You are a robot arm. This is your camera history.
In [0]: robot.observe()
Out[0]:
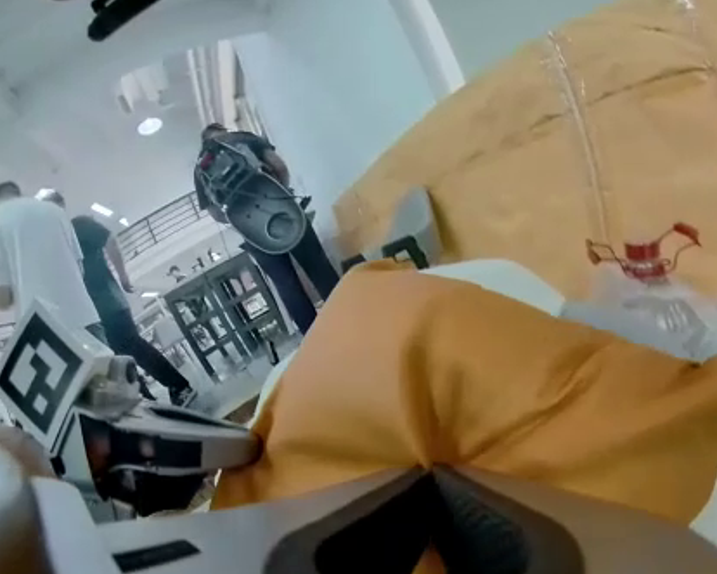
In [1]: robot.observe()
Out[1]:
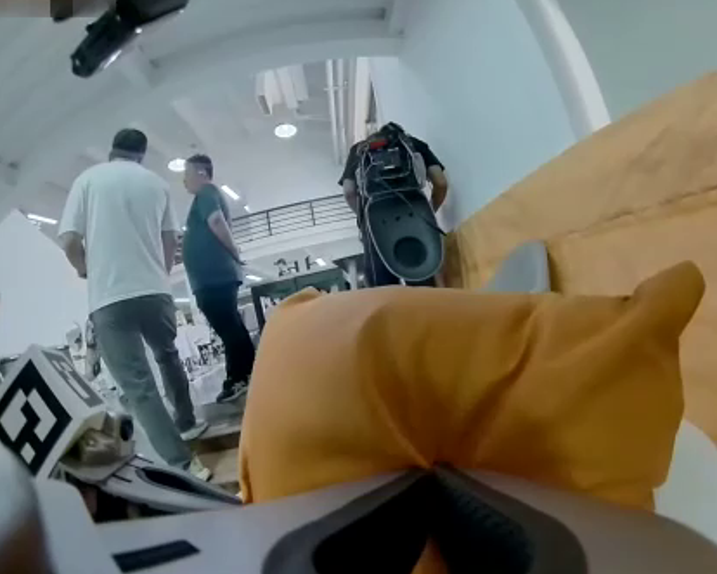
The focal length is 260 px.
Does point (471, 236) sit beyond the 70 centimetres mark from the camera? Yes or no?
Yes
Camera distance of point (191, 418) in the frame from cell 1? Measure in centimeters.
About 139.7 centimetres
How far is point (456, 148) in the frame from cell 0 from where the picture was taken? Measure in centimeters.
About 80.1 centimetres
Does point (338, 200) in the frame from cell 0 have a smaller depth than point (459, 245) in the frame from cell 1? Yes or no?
No
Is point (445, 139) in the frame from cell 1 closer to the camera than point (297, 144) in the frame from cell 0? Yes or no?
Yes
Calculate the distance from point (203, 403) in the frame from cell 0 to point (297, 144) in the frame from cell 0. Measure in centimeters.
About 209.4 centimetres
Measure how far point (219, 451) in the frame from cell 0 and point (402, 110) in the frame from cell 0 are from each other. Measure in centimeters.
About 120.4 centimetres
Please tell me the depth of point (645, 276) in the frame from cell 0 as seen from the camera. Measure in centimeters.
About 26.2 centimetres
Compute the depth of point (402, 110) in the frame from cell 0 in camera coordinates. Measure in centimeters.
About 99.0 centimetres
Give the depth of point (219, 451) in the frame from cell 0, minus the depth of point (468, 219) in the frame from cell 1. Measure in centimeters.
-104.2 centimetres
